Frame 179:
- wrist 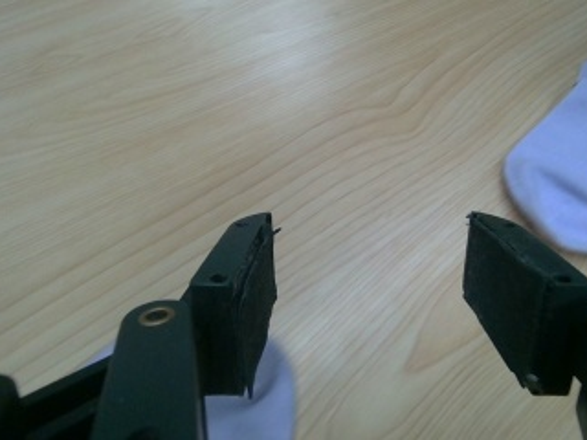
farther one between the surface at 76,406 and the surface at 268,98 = The surface at 268,98.
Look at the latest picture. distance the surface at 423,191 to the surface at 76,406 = 18.4 cm.
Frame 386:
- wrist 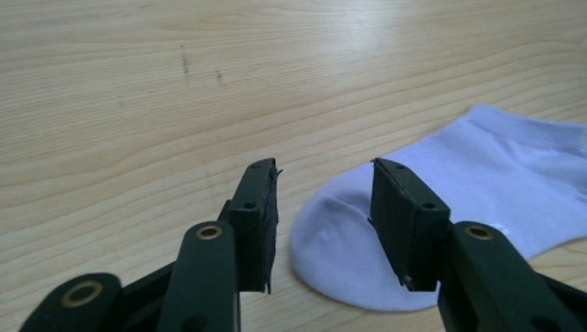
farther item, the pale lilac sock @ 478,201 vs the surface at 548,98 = The surface at 548,98.
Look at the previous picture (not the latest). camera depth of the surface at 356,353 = 16.9 cm.
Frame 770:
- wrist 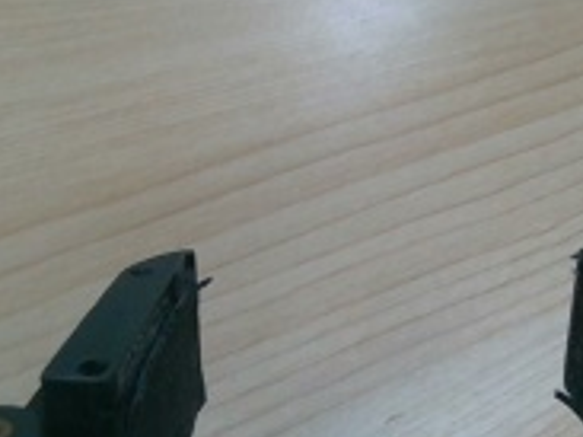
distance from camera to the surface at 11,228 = 17.3 cm.
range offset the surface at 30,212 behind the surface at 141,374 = 9.9 cm.
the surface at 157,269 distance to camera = 9.6 cm.
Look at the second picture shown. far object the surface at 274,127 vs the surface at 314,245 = The surface at 274,127.
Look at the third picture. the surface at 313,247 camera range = 17.4 cm.
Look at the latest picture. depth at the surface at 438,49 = 22.5 cm.
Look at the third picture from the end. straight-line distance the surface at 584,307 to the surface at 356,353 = 11.4 cm.
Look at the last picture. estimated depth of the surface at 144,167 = 18.7 cm.
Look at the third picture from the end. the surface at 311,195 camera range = 21.3 cm.
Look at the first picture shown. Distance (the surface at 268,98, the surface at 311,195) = 7.9 cm.
